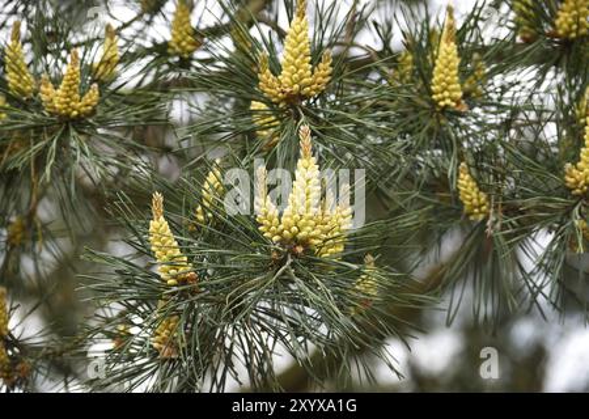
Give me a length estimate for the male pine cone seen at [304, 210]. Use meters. ~0.053m
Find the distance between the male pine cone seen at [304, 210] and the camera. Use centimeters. ~72.0cm
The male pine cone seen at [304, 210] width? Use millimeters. ~38mm
